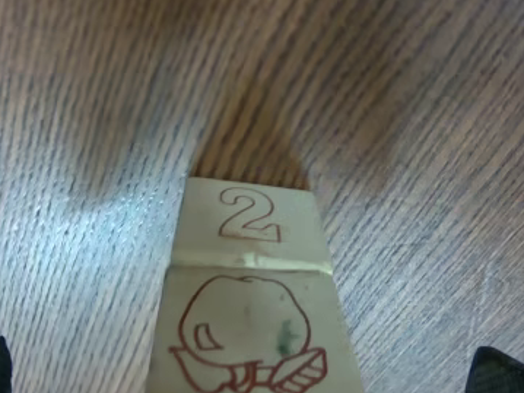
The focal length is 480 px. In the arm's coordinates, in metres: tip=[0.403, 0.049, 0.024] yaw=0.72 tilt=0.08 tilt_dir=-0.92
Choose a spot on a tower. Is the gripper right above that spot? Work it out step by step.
Tower: at (247, 314)
Where the gripper would land: (240, 261)
Error right in the image ≈ 0.002 m
Error up in the image ≈ 0.021 m, after correcting for the viewing angle (in raw pixels, the point is below the landing spot)
Image right, in the arm's axes = (cos(yaw), sin(yaw)) = (cos(0.72), sin(0.72)) = (0.752, 0.659)
Image up, in the arm's axes = (-sin(yaw), cos(yaw)) = (-0.659, 0.752)
Move = error right × image right + error up × image up = 0.002 × (0.752, 0.659) + 0.021 × (-0.659, 0.752) = (-0.012, 0.017) m
New position = tip + move = (0.403, 0.049) + (-0.012, 0.017) = (0.391, 0.066) m
Distance to move = √((-0.012)² + 0.017²) = 0.021 m
Lined up (within 0.02 m)? 0.021 ≥ 0.02, so no
